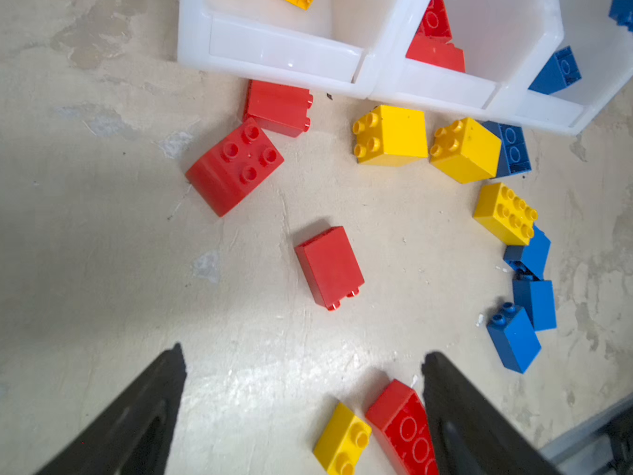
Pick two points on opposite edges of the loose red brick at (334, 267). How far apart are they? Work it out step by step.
Physical size: about 3.4 cm
Opposite edges: (306, 279), (356, 259)
Apparent size = sqrt((356 - 306)^2 + (279 - 259)^2) = 54 px
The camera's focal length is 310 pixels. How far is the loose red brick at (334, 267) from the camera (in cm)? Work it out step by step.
Depth = focal length * physical size / apparent size = 310 * 3.4 / 54 = 19.5 cm
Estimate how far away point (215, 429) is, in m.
0.171
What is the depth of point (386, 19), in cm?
18.0
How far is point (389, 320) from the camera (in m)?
0.223
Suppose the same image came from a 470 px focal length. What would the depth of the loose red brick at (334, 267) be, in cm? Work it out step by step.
Depth = focal length * physical size / apparent size = 470 * 3.4 / 54 = 29.6 cm
